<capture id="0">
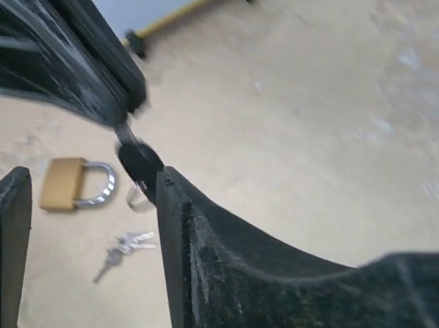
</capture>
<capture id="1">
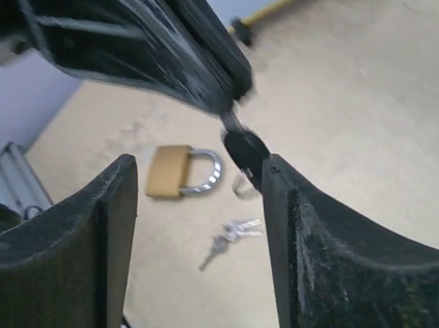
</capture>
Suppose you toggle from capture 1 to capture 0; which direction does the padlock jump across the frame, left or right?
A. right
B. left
B. left
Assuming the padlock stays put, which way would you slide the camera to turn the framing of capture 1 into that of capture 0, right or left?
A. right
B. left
A. right
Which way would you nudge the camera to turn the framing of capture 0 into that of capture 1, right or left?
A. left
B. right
A. left
